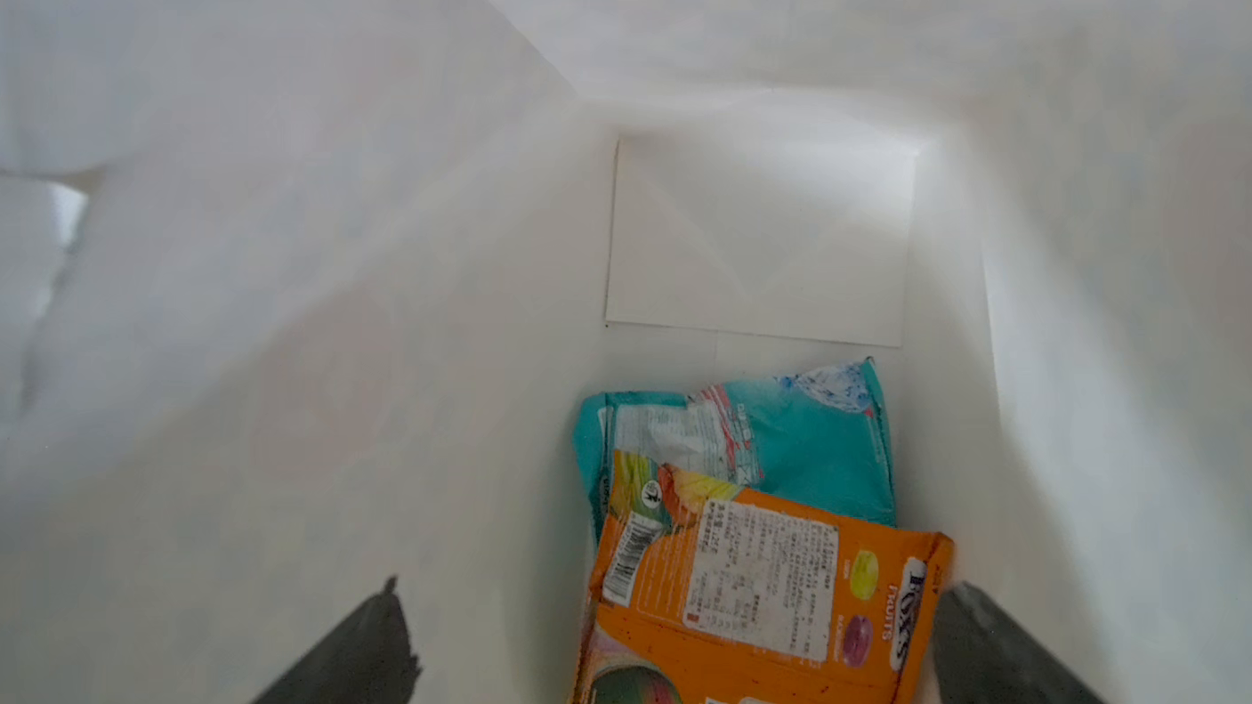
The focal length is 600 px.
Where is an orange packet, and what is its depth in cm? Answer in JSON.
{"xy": [755, 637], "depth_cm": 24.6}
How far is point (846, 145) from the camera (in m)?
0.287
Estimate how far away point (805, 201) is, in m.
0.298
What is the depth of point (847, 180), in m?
0.294
